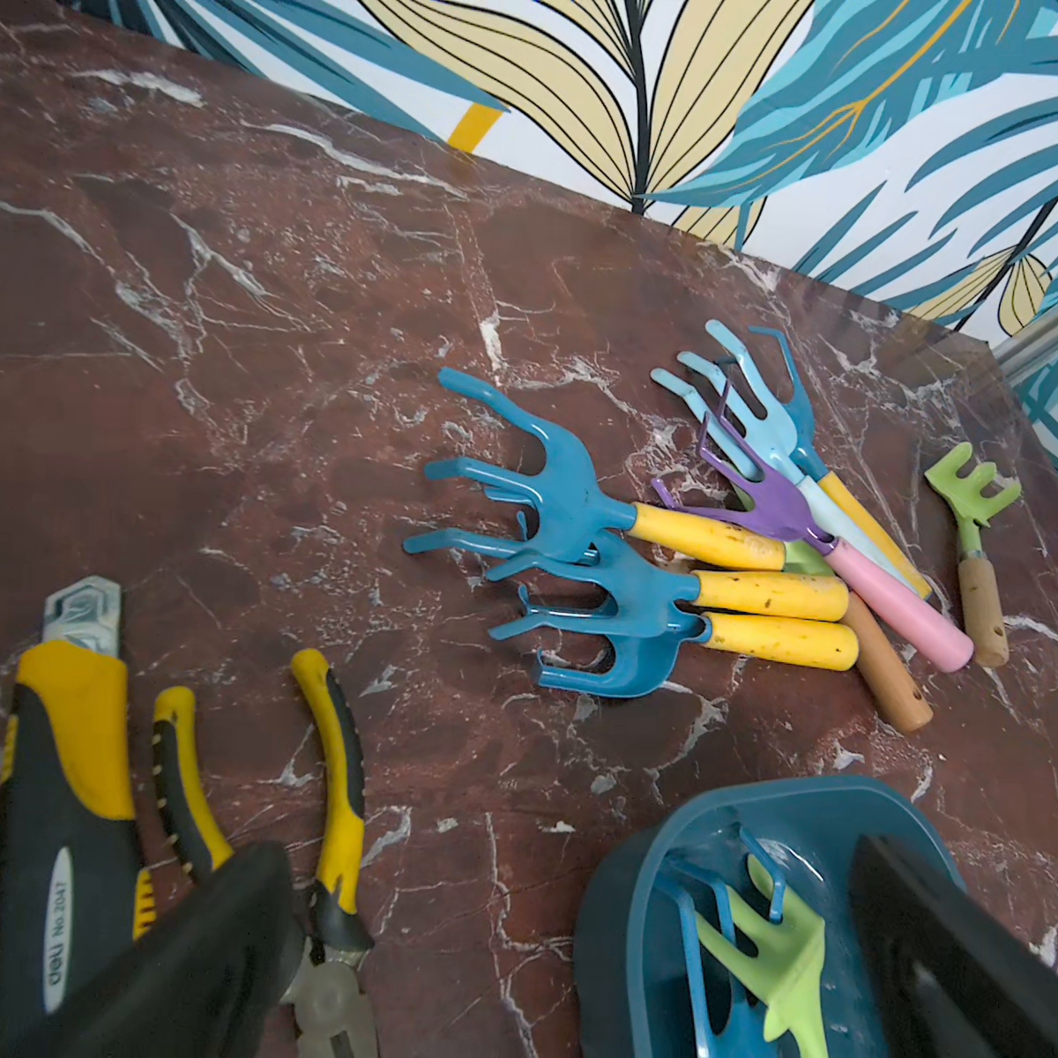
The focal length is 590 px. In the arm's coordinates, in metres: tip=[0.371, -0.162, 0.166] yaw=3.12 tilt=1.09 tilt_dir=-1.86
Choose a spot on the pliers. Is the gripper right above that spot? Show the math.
Pliers: pixel (321, 972)
Going straight down, the gripper lands at: (372, 893)
Offset right in the picture ≈ -0.015 m
Offset up in the picture ≈ -0.020 m
Picture right, in the arm's axes = (cos(yaw), sin(yaw)) = (cos(3.12), sin(3.12)) = (-1.000, 0.022)
Picture up, in the arm's axes = (-sin(yaw), cos(yaw)) = (-0.022, -1.000)
Move = offset right × picture right + offset up × picture up = -0.015 × (-1.000, 0.022) + (-0.020) × (-0.022, -1.000) = (0.015, 0.020) m
Goal = tip + move = (0.371, -0.162) + (0.015, 0.020) = (0.386, -0.142) m
Distance to move = √(0.015² + 0.020²) = 0.025 m
Lined up (within 0.02 m)? 0.025 ≥ 0.02, so no
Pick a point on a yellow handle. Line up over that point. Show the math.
Yellow handle: pixel (815, 644)
Going straight down, the gripper lands at: (372, 893)
Offset right in the picture ≈ 0.218 m
Offset up in the picture ≈ 0.117 m
Picture right, in the arm's axes = (cos(yaw), sin(yaw)) = (cos(3.12), sin(3.12)) = (-1.000, 0.022)
Picture up, in the arm's axes = (-sin(yaw), cos(yaw)) = (-0.022, -1.000)
Move = offset right × picture right + offset up × picture up = 0.218 × (-1.000, 0.022) + 0.117 × (-0.022, -1.000) = (-0.221, -0.112) m
Goal = tip + move = (0.371, -0.162) + (-0.221, -0.112) = (0.150, -0.274) m
Distance to move = √((-0.221)² + (-0.112)²) = 0.248 m
Already lined up (within 0.02 m)? 0.248 ≥ 0.02, so no
